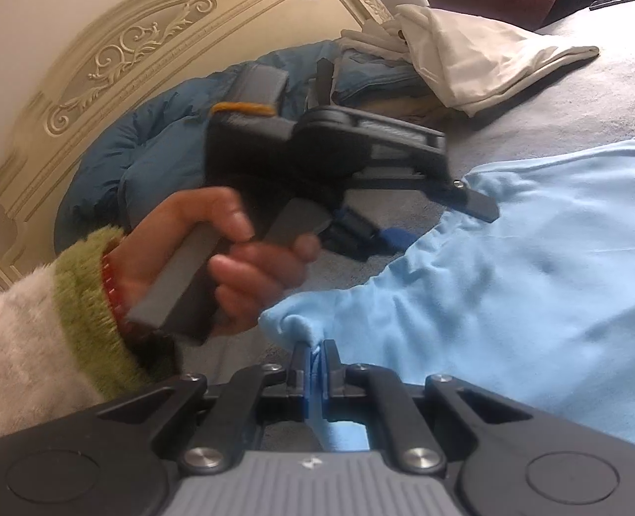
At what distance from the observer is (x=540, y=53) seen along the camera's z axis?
38.2 centimetres

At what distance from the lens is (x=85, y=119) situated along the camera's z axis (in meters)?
0.99

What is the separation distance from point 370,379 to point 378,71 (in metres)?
0.52

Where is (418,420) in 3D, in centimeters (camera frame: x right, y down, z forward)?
(2.1, 3.3, 6.9)

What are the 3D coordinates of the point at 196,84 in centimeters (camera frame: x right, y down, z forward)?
(-30.8, -44.5, 83.8)

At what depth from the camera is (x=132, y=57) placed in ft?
3.17

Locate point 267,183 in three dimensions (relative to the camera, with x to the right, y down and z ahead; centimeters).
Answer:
(-2.8, -4.3, 20.8)

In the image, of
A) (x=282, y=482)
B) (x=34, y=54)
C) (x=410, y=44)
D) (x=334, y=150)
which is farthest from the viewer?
(x=34, y=54)

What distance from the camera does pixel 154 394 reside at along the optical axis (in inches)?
3.06

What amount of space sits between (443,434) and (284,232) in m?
0.15

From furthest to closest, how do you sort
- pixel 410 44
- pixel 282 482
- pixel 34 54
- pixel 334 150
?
pixel 34 54
pixel 410 44
pixel 334 150
pixel 282 482

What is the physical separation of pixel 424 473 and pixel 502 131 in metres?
0.43

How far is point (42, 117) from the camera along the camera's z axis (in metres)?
0.94

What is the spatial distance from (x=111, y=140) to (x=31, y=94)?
50.8 cm

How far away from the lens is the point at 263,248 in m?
0.20

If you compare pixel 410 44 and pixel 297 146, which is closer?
pixel 297 146

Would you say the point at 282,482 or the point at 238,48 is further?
the point at 238,48

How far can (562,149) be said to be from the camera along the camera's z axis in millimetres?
281

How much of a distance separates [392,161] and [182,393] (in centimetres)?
15.1

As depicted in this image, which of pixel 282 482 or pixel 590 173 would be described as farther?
pixel 590 173

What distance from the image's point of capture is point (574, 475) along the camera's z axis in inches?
1.73

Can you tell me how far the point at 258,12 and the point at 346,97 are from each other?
2.711 ft

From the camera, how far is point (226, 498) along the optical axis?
0.05m
